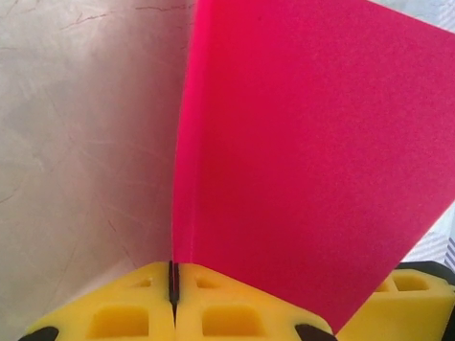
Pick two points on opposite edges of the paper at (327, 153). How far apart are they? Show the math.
Physical span ≈ 7.1 cm
Edge pixels: (184, 95), (449, 204)
Apparent span = √((449 − 184)² + (204 − 95)²) = 287 px
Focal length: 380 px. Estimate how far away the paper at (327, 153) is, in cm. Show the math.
Distance = focal length × physical span / apparent span = 380 × 7.1 / 287 = 9.4 cm
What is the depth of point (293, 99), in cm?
9.3
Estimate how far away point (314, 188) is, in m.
0.097
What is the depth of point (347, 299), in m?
0.105
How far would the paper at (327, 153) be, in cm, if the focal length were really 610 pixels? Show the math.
Distance = focal length × physical span / apparent span = 610 × 7.1 / 287 = 15.1 cm
